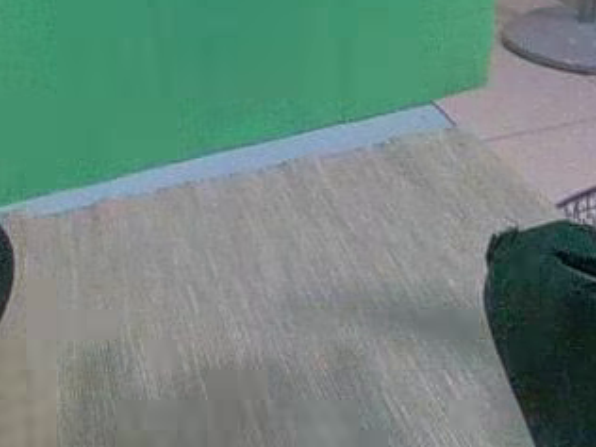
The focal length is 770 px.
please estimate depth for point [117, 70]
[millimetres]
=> 323 millimetres
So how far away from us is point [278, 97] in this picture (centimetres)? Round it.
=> 36 centimetres
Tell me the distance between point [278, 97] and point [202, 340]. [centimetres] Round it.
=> 13 centimetres
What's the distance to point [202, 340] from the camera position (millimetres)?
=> 286 millimetres
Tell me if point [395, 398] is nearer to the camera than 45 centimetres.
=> yes
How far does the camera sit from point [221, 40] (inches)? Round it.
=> 13 inches
